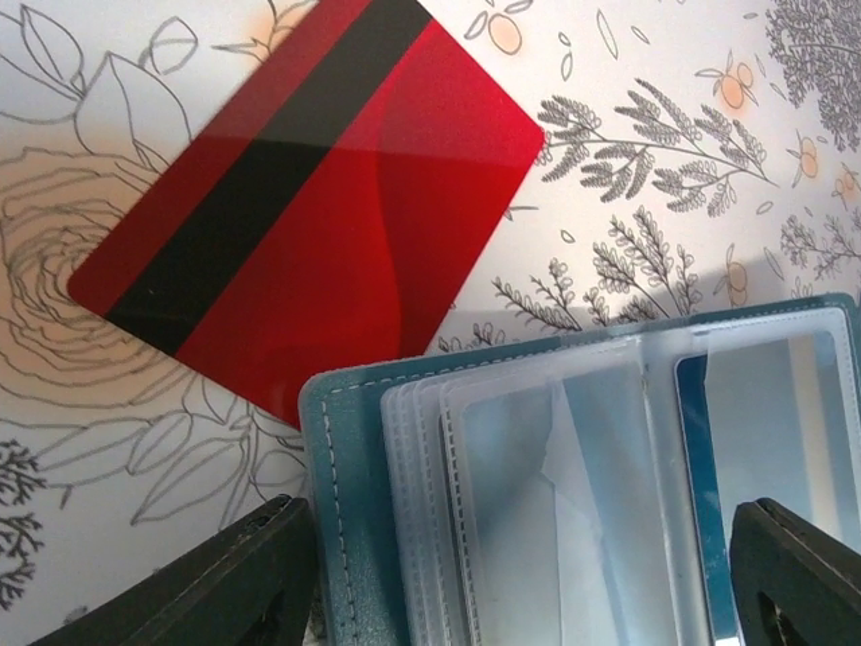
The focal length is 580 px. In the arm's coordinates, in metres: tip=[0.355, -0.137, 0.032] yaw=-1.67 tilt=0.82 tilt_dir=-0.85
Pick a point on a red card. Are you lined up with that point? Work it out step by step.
Red card: at (280, 268)
Spot straight below the gripper: (515, 528)
Offset right in the picture ≈ -0.035 m
Offset up in the picture ≈ 0.045 m
Picture right, in the arm's axes = (cos(yaw), sin(yaw)) = (cos(-1.67), sin(-1.67)) = (-0.099, -0.995)
Picture up, in the arm's axes = (-sin(yaw), cos(yaw)) = (0.995, -0.099)
Move = offset right × picture right + offset up × picture up = -0.035 × (-0.099, -0.995) + 0.045 × (0.995, -0.099) = (0.048, 0.030) m
Goal = tip + move = (0.355, -0.137) + (0.048, 0.030) = (0.403, -0.107) m
Length of the move = √(0.048² + 0.030²) = 0.057 m
Lined up (within 0.02 m)? 0.057 ≥ 0.02, so no
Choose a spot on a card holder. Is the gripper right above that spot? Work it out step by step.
Card holder: at (518, 485)
Spot straight below the gripper: (515, 528)
Offset right in the picture ≈ 0.000 m
Offset up in the picture ≈ 0.007 m
Picture right, in the arm's axes = (cos(yaw), sin(yaw)) = (cos(-1.67), sin(-1.67)) = (-0.099, -0.995)
Picture up, in the arm's axes = (-sin(yaw), cos(yaw)) = (0.995, -0.099)
Move = offset right × picture right + offset up × picture up = 0.000 × (-0.099, -0.995) + 0.007 × (0.995, -0.099) = (0.007, -0.001) m
Goal = tip + move = (0.355, -0.137) + (0.007, -0.001) = (0.362, -0.138) m
Length of the move = √(0.007² + (-0.001)²) = 0.007 m
Lined up (within 0.02 m)? 0.007 < 0.02, so yes
